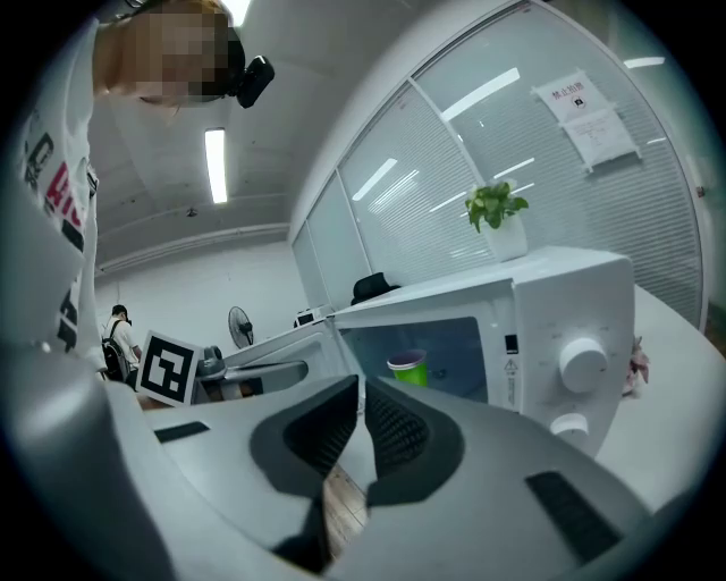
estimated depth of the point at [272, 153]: 2.178 metres.
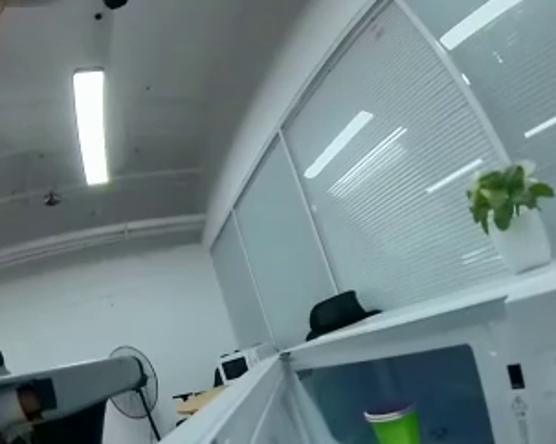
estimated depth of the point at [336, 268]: 1.597 metres.
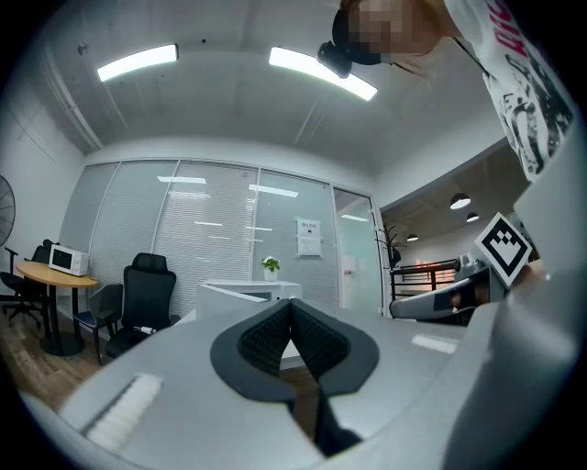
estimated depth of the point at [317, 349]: 0.068 metres.
